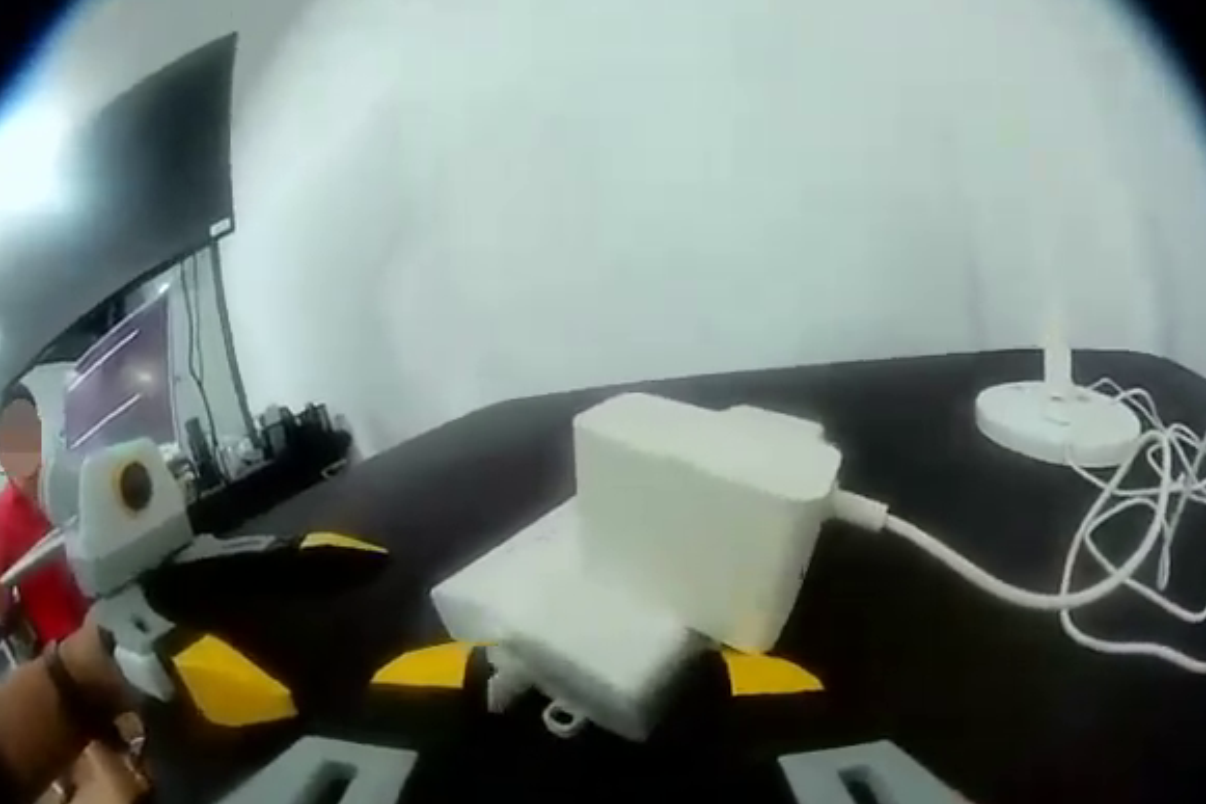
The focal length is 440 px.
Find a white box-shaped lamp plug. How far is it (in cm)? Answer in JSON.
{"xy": [702, 503], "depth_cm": 9.2}
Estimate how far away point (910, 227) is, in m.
0.406
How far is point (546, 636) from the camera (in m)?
0.110
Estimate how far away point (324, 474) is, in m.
1.174
